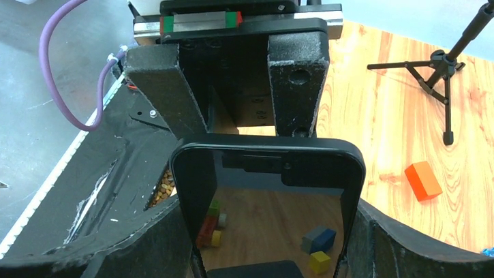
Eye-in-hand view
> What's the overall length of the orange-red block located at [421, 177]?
Roughly 2.1 inches.
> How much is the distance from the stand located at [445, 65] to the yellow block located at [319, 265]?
Roughly 17.3 inches.
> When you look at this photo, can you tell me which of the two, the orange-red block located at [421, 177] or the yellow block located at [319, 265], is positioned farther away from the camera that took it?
The orange-red block.
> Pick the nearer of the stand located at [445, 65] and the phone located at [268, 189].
The phone.
